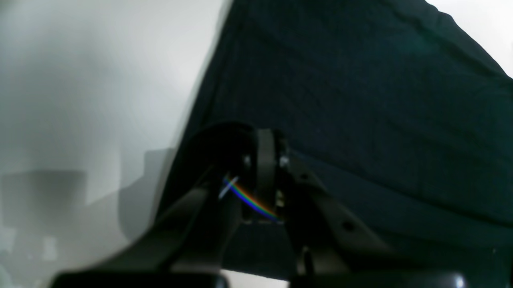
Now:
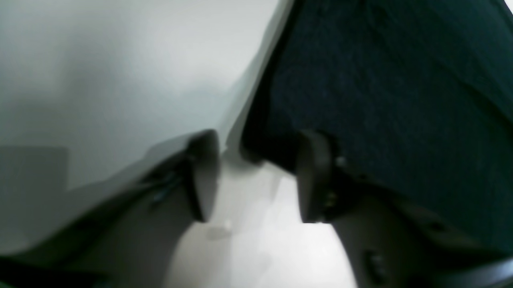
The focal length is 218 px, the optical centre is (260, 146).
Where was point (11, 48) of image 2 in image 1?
out of view
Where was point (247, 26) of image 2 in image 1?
[155, 143]
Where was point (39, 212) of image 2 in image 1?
out of view
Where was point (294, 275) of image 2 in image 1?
out of view
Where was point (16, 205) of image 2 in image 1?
out of view
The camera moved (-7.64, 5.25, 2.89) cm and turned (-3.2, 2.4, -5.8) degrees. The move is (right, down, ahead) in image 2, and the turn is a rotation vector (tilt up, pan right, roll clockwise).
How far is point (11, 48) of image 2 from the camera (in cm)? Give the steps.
Same point in image 1: out of view, so can't triangulate
Depth by eye ~ 9.4 cm
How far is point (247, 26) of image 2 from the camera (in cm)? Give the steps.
Same point in image 1: (155, 143)
Lens distortion: small
Without the rotation = (155, 143) rotated by (3.2, -2.4, 5.8) degrees = (145, 119)
Parallax in x = 145 - 247 = -102 px
Pixels from centre = 145 - 260 = -115 px
Depth = (focal length * move right - pixels from centre * move ahead) / parallax = (218 * (-7.64) - (-115) * 2.89) / (-102) = (-1665.52 - (-332.35)) / (-102) = -1333.17 / (-102) = 13.1 cm
